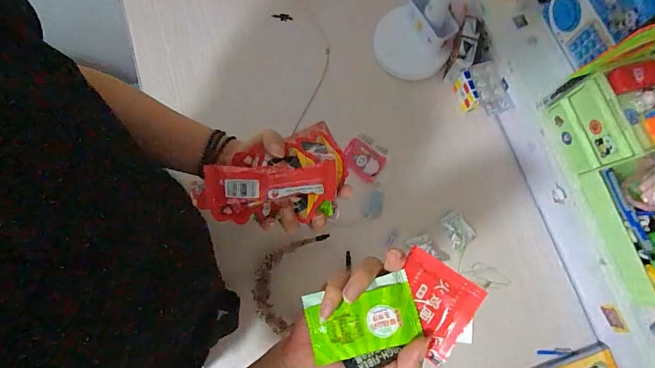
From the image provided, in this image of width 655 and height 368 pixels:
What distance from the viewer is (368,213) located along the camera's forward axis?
63.5 cm

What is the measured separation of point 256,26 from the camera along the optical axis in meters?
0.733

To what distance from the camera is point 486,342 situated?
23.17 inches

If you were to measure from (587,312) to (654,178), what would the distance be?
0.770ft

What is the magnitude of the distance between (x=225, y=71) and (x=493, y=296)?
63.0 centimetres

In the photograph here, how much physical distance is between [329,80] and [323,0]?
154 mm

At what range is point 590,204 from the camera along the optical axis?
1.683 ft

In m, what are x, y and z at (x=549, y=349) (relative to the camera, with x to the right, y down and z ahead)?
(0.342, 0.255, 0.577)

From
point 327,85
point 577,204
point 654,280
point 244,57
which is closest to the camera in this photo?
point 654,280

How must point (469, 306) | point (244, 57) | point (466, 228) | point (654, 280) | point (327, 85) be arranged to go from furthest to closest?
point (327, 85), point (244, 57), point (466, 228), point (654, 280), point (469, 306)

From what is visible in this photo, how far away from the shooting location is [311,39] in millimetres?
745

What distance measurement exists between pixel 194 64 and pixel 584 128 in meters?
0.664

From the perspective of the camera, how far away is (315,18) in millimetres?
746

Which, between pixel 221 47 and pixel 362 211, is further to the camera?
pixel 221 47

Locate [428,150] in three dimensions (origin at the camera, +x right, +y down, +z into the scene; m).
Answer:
(0.189, -0.063, 0.700)

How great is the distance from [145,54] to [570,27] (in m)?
0.726

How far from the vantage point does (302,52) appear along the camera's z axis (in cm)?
74.2

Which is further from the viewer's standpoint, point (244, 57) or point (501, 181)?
point (244, 57)

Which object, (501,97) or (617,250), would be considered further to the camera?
(501,97)

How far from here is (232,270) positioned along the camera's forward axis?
0.586 m

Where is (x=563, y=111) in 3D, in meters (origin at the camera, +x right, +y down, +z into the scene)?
(0.316, -0.097, 0.502)

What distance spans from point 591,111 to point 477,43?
8.74 inches

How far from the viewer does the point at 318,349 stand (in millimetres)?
292
